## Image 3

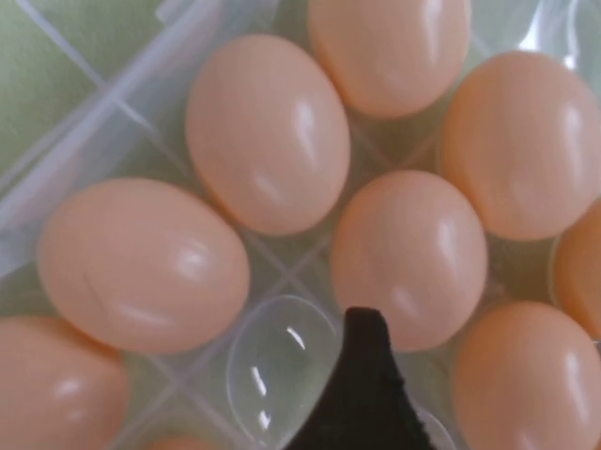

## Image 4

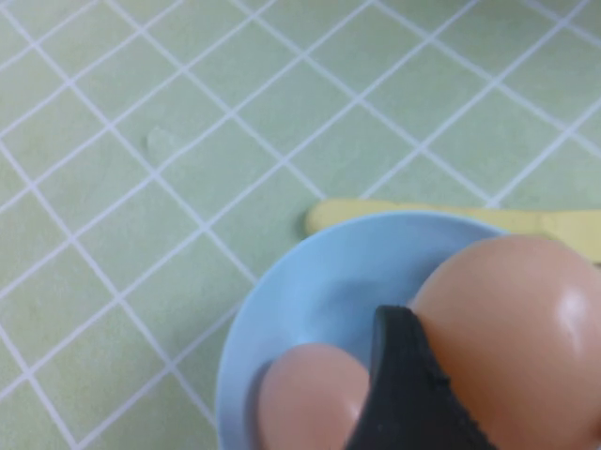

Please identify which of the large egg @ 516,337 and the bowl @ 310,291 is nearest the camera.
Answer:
large egg
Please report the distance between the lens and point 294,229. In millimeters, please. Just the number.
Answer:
275
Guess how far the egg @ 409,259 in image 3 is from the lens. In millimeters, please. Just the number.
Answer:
146
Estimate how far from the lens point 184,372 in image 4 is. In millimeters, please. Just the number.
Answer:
251
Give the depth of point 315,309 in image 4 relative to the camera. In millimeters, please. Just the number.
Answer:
230
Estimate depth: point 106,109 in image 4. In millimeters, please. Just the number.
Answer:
333
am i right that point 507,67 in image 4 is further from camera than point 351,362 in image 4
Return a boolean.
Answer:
True
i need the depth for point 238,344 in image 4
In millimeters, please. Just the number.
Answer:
205
